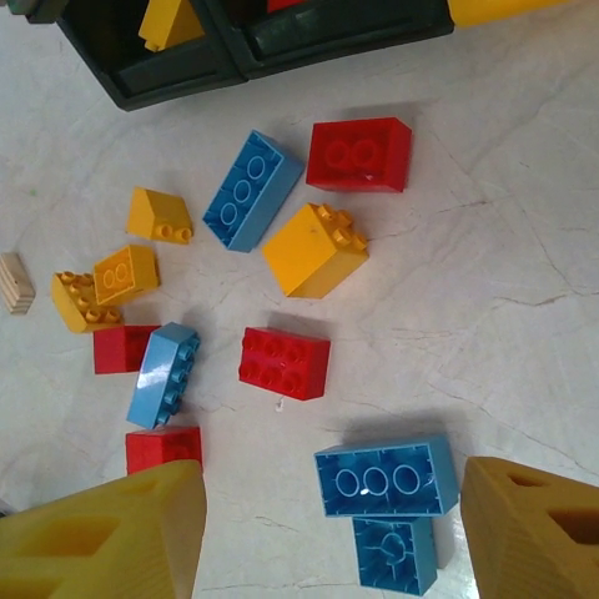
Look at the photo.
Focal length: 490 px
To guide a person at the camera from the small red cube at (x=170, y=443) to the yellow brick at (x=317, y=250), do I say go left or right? Right
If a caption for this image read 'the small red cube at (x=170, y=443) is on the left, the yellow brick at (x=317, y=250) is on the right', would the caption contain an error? No
